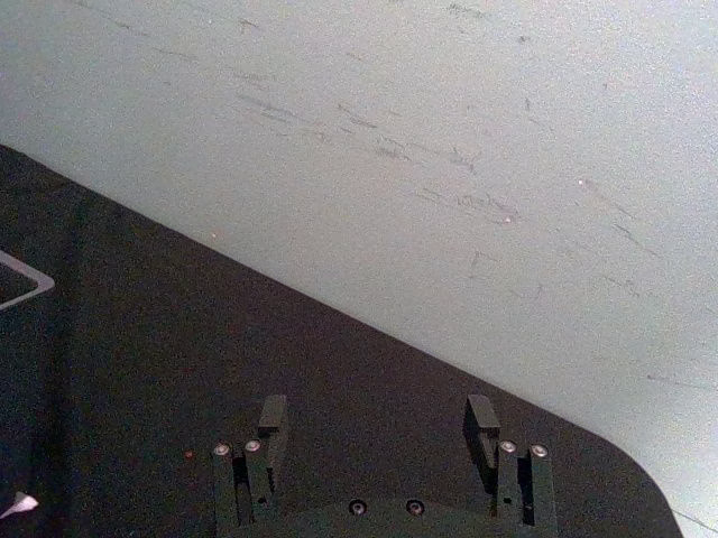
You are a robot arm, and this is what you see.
Prompt: How much distance separates the camera from the surface at x=325, y=343? No need to be exact. Write numbers in words.
Response: sixteen inches

Prompt: delta depth the surface at x=369, y=52 vs the surface at x=94, y=415? No need to be exact. Write numbers in words.
Response: four inches

Prompt: How much further from the camera does the surface at x=637, y=334 appear to be than the surface at x=360, y=435? No need to be exact. Write numbers in words.
Response: three inches

Prompt: please estimate depth for the surface at x=375, y=35
No need to be exact. Write numbers in words.
Response: fourteen inches

Prompt: How far are the surface at x=94, y=415 and the surface at x=369, y=52 from each other? No need to be exact. Write numbers in words.
Response: thirteen inches

Prompt: Has the surface at x=34, y=59 got more than 40 inches of space between it and the camera?
Response: no

